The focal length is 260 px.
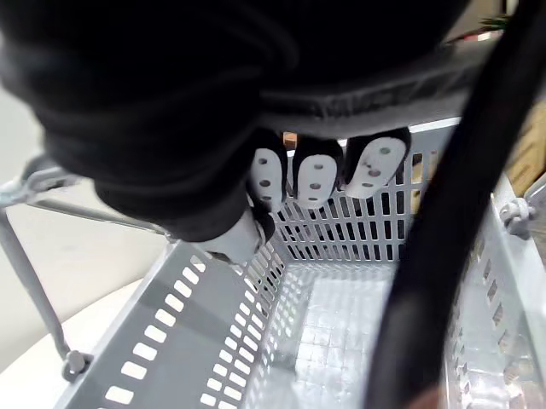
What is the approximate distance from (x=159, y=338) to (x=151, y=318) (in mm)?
17

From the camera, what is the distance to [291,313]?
34.8 centimetres

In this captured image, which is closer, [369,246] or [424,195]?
[424,195]

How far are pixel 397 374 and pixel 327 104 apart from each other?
0.069 metres

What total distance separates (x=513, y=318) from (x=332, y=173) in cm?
12.6

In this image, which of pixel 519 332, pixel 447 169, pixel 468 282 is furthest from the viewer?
pixel 468 282

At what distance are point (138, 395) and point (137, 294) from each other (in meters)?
0.071

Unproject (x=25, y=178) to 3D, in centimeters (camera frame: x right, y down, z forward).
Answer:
(-8.5, -1.3, 9.0)

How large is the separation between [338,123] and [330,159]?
22 millimetres

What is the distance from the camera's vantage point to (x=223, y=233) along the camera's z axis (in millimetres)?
87

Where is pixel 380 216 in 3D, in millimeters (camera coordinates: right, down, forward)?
(130, 2, 295)

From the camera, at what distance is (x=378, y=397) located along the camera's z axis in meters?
0.066

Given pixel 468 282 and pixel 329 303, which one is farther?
pixel 329 303

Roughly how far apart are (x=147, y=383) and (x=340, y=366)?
0.676ft

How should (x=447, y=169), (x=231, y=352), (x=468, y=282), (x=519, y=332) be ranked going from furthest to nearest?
1. (x=231, y=352)
2. (x=468, y=282)
3. (x=519, y=332)
4. (x=447, y=169)

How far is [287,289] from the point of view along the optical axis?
36.5 centimetres

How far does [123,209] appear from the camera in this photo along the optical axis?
7.1 cm

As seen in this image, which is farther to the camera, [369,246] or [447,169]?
[369,246]

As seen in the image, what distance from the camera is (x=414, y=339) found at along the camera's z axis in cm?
6.5

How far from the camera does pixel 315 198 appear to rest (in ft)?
0.362

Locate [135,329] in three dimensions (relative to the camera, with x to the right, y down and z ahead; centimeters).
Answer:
(-9.7, 8.5, 19.1)

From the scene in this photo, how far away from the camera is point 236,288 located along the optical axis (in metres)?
0.291

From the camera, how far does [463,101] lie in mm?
61
